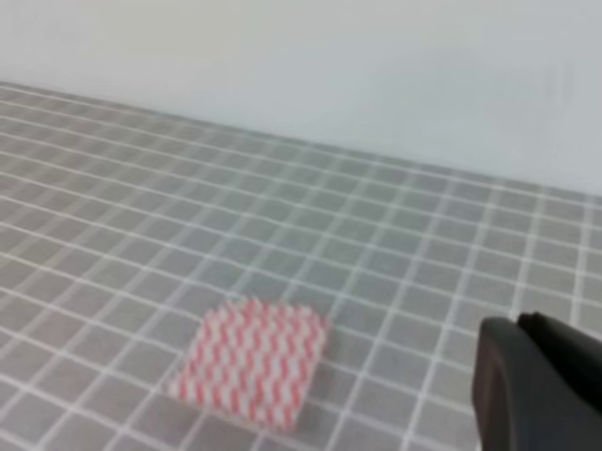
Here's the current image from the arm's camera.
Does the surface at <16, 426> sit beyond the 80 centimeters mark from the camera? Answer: No.
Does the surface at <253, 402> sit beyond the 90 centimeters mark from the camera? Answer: No.
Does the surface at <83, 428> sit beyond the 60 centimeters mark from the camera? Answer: No.
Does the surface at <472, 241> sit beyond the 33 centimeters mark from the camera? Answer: Yes.
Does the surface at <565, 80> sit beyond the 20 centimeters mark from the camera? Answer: Yes.
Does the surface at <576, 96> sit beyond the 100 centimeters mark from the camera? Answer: No.
